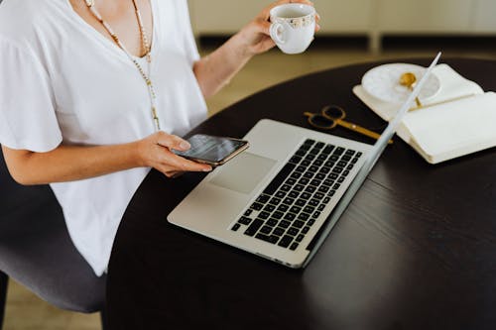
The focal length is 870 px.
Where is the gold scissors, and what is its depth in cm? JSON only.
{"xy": [337, 119], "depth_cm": 144.8}
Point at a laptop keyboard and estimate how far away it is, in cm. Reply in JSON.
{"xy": [298, 194], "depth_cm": 128.5}
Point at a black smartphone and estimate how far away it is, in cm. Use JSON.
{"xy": [212, 149], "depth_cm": 128.8}
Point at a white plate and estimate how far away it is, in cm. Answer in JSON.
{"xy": [391, 82], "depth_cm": 152.2}
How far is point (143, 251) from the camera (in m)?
1.23
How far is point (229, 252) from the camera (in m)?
1.21
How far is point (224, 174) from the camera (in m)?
1.34
